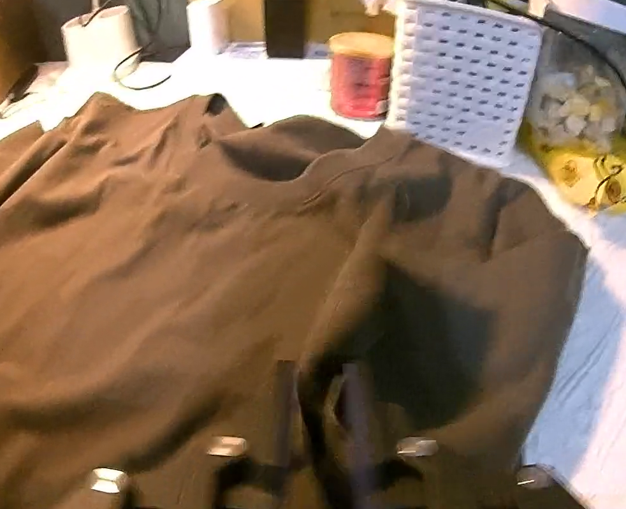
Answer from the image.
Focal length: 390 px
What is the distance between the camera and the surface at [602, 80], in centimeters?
18.6
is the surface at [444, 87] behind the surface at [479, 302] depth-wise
yep
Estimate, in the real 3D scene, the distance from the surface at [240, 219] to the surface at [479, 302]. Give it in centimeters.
13.5
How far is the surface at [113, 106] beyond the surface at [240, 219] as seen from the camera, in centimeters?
7.9
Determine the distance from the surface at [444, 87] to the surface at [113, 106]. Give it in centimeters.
27.2
